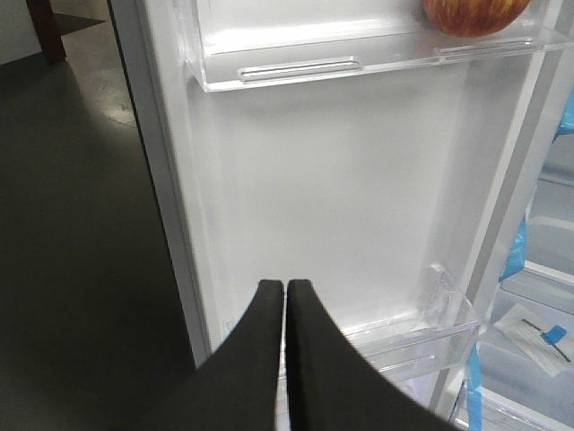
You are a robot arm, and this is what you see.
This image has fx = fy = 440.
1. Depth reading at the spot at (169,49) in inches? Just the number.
11.5
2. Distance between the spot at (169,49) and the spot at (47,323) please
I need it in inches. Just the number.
57.3
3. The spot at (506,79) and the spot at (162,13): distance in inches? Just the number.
12.6
